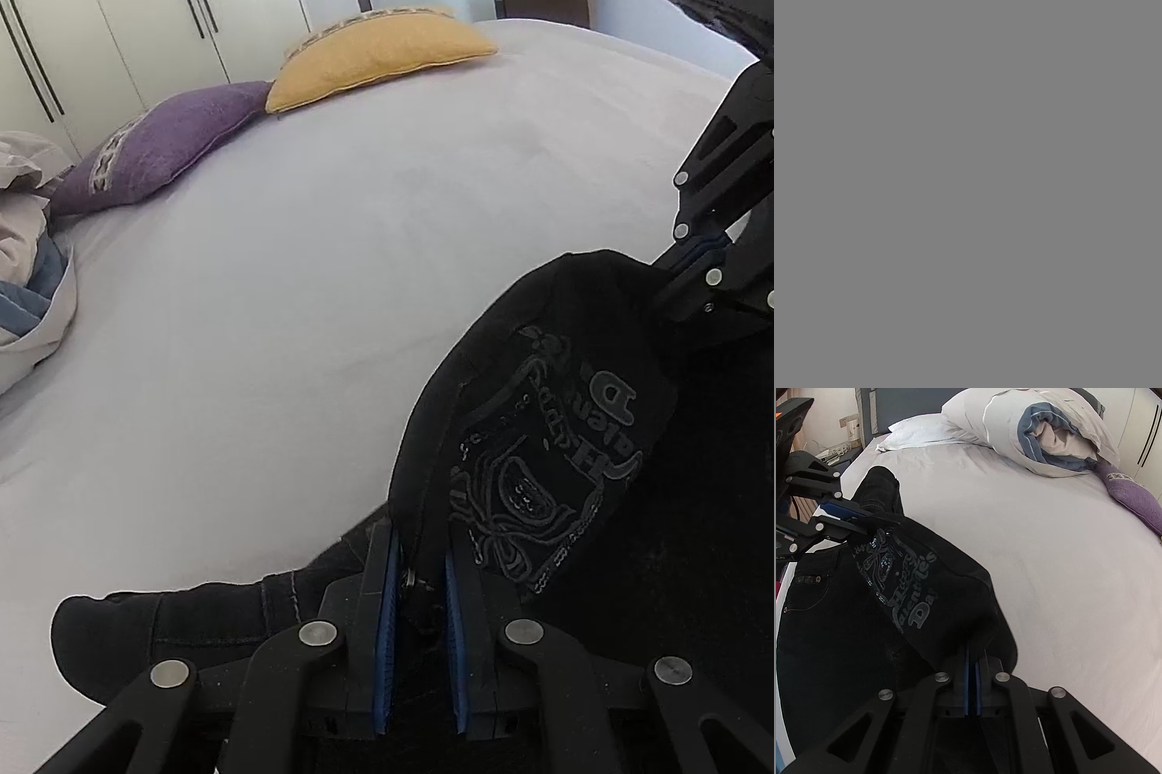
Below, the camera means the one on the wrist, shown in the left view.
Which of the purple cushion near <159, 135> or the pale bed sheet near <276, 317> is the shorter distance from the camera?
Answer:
The pale bed sheet.
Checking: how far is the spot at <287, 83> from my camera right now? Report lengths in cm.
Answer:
It's 83.9 centimetres away.
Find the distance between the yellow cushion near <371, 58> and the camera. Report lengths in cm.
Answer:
The yellow cushion near <371, 58> sits about 79.4 centimetres away.
